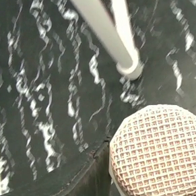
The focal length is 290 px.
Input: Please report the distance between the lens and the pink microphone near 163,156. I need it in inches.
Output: 4.7 inches
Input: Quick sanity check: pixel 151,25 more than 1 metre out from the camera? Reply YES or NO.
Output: NO
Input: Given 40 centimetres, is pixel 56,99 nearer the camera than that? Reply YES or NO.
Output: NO
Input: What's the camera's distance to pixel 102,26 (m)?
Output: 0.347 metres
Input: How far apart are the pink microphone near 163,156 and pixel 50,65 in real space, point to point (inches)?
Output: 19.0 inches
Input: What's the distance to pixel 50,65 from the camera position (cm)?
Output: 58.2 centimetres
